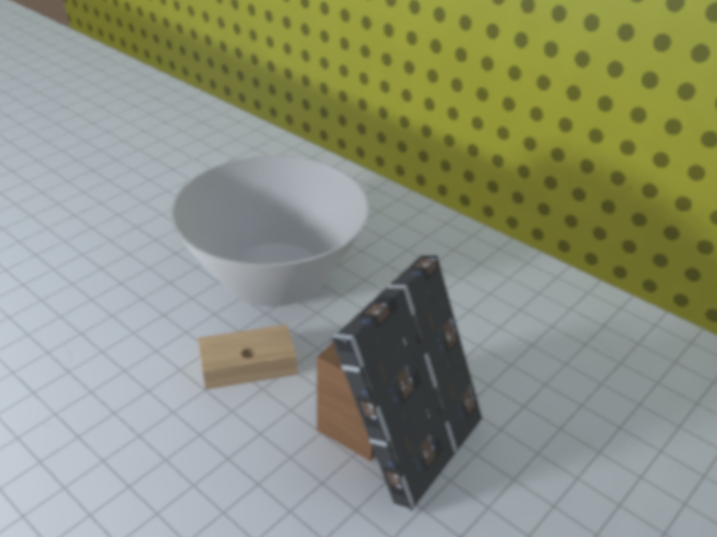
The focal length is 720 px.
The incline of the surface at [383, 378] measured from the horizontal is 66 degrees.
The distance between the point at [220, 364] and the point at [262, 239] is 17.1 centimetres.
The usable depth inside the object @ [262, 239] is 6.7 centimetres.
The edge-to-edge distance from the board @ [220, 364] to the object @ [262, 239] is 2.8 centimetres.
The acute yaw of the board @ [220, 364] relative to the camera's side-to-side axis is 15 degrees.
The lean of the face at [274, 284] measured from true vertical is 27 degrees.
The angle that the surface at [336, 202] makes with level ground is 64 degrees.
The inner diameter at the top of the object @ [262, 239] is 15.1 centimetres.
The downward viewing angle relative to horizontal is 38 degrees.
